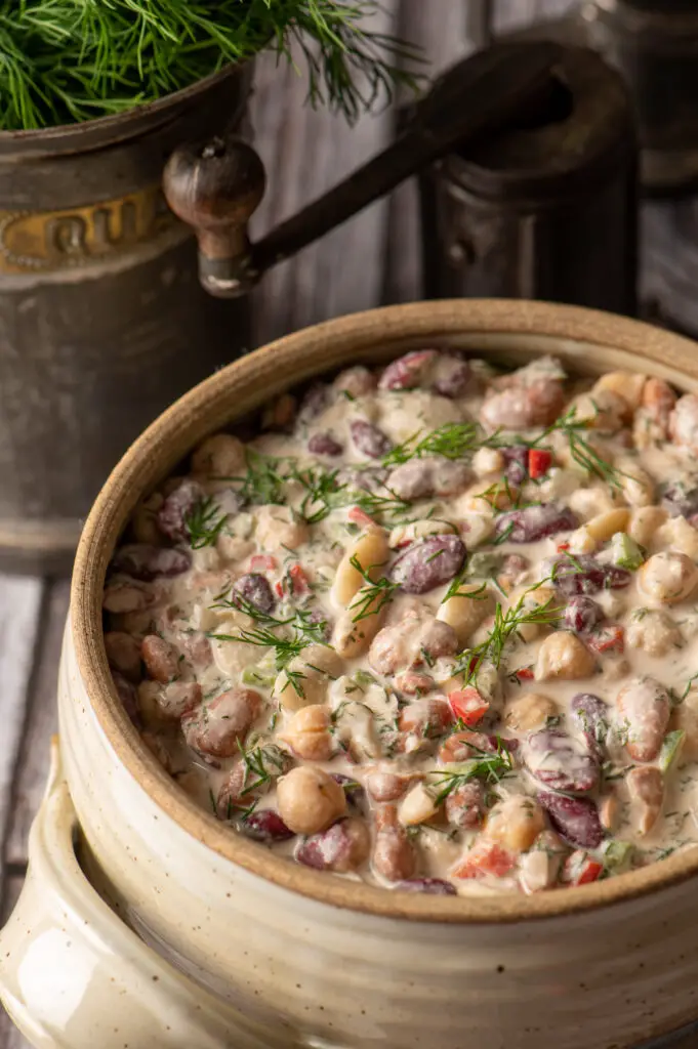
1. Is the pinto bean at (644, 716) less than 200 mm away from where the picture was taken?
no
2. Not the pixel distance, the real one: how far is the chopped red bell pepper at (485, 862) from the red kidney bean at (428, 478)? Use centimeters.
9.9 cm
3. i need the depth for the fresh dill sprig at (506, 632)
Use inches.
Around 18.3 in.
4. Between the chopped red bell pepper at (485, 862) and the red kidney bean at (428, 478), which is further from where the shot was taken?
Probably the red kidney bean.
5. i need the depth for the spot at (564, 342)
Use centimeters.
Roughly 51.7 cm.
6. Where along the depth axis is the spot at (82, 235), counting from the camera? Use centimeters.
That's 53.3 cm.
